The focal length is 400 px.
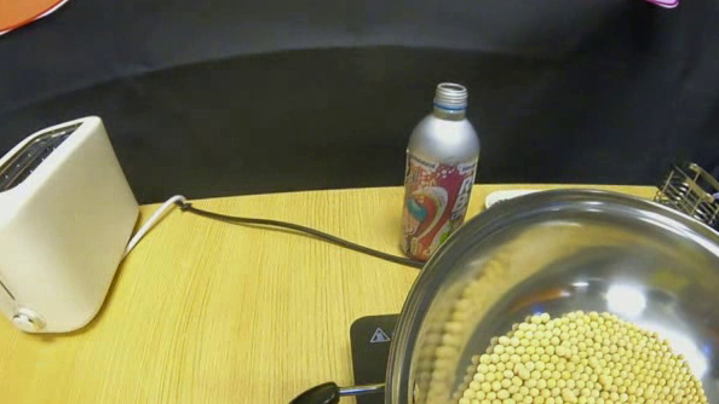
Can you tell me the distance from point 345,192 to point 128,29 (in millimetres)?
393

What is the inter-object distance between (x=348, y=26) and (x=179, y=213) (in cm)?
34.2

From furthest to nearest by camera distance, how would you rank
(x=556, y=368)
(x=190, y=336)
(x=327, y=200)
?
(x=327, y=200)
(x=190, y=336)
(x=556, y=368)

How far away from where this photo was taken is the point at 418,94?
52.6cm

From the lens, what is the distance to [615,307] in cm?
22.4

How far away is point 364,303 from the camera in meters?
0.322

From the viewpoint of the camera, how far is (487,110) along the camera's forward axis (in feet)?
1.777

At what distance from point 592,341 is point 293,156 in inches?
17.96

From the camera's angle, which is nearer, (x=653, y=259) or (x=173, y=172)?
(x=653, y=259)

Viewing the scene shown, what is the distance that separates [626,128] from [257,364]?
64.2cm

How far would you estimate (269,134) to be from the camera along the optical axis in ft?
1.718

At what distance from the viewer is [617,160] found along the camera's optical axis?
1.805 feet

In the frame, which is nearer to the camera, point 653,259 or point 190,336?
point 653,259

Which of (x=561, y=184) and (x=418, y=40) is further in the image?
(x=561, y=184)

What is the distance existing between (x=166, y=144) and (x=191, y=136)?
0.137ft

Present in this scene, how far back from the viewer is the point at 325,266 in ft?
1.184

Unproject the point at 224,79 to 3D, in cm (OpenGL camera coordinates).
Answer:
(-17.5, 19.0, -47.0)

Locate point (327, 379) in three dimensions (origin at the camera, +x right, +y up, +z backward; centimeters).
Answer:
(-2.4, -14.6, -25.5)

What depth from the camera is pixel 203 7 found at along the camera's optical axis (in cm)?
41.6

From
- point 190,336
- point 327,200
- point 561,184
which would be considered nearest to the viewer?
point 190,336

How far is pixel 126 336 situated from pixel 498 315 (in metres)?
0.306

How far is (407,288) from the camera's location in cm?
33.7

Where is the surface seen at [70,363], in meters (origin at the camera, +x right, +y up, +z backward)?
(-0.261, -0.149, -0.245)
